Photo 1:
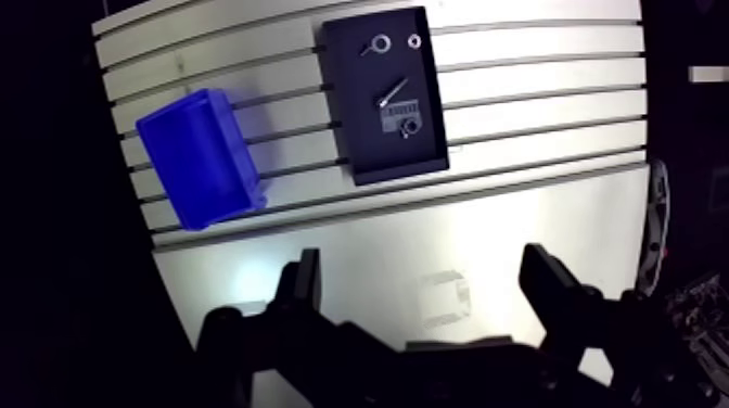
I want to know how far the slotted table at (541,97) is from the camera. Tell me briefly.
I'd estimate 52.0 cm.
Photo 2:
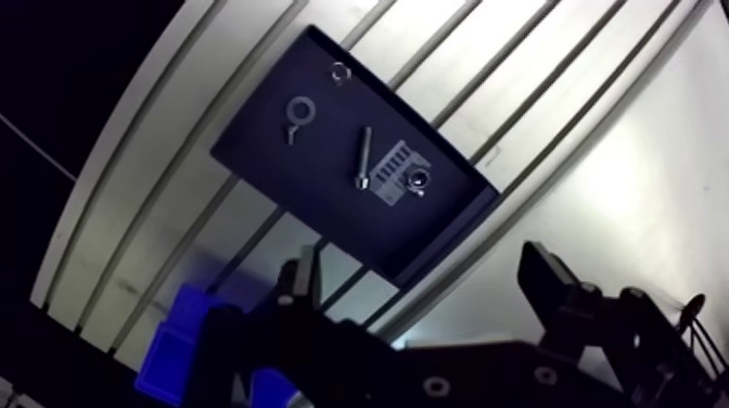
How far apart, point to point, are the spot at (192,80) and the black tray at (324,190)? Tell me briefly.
Close to 14.5 cm.
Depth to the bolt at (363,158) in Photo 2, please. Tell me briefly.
It's about 33.6 cm away.
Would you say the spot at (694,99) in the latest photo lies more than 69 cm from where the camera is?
no
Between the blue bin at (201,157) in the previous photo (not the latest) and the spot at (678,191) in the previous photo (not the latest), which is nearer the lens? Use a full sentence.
It looks like the blue bin at (201,157) in the previous photo (not the latest) is nearer.
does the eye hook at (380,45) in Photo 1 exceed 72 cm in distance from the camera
no
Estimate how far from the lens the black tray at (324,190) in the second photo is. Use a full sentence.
The camera is 35.4 cm from the black tray at (324,190) in the second photo.
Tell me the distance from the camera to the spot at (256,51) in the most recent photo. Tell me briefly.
Its depth is about 31.0 cm.
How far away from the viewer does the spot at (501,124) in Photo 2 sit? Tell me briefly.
Maybe 34.4 cm.
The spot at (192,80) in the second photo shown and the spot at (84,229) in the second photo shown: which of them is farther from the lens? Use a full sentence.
The spot at (84,229) in the second photo shown is farther.
